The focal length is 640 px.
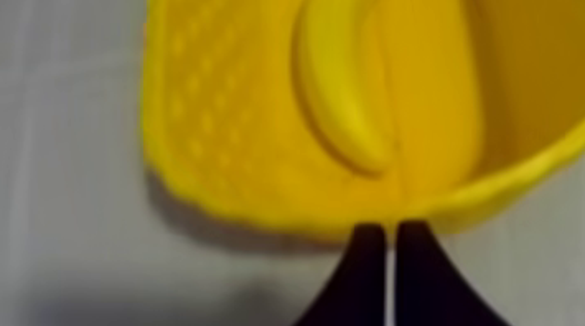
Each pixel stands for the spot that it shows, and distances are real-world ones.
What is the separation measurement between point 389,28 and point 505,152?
10.1cm

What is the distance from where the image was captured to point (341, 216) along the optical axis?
21.7cm

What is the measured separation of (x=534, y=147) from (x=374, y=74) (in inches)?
4.19

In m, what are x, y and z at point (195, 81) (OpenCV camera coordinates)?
(-0.046, -0.038, 0.296)

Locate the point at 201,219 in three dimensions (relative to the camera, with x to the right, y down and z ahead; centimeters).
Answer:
(-5.1, 3.2, 35.2)

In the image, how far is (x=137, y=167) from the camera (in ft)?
1.22

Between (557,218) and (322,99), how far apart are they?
0.14 meters

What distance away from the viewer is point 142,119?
24.5 cm

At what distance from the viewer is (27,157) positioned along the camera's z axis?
0.39 metres

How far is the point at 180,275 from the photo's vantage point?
0.34 m

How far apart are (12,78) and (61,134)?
69mm

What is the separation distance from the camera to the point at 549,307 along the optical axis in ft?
0.98

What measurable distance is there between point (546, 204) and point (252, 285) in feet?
0.53

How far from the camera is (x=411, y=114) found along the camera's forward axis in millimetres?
346

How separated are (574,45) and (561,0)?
2.4cm

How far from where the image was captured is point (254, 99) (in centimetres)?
35.4

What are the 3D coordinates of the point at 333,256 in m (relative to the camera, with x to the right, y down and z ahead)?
(0.021, 0.048, 0.328)

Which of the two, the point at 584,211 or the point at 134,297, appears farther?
the point at 134,297

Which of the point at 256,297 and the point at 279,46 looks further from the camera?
the point at 279,46

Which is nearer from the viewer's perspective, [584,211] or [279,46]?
[584,211]

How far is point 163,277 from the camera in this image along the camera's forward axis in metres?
0.34
